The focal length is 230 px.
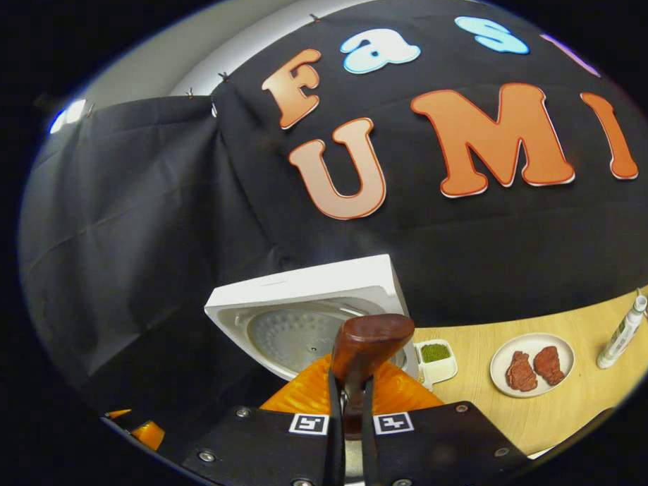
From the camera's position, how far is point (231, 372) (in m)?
0.655

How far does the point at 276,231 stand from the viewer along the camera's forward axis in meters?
0.967

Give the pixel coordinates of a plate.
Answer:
(531, 365)

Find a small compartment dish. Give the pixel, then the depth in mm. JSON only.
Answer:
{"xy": [436, 360], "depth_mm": 434}

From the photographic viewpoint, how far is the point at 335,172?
68.7cm

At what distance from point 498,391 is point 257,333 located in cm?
48.8

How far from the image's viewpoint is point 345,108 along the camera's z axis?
22.25 inches

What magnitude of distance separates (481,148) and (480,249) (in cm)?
30.2

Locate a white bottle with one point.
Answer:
[620,333]

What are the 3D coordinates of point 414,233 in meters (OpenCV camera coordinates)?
(0.255, -0.033, 0.606)

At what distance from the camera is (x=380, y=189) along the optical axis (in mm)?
617

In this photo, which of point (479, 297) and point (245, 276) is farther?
point (245, 276)

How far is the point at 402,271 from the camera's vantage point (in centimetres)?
67.9

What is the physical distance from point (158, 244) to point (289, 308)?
0.652m

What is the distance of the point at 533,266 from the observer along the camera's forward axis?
414 millimetres

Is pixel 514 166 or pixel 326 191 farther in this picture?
pixel 326 191

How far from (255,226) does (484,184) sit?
87.9 cm

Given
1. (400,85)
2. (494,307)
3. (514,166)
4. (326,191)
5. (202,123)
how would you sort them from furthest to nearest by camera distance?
(202,123)
(326,191)
(494,307)
(400,85)
(514,166)

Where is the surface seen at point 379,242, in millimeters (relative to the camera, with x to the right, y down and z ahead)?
(173, -3, 689)

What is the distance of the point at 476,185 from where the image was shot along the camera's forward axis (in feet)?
1.463
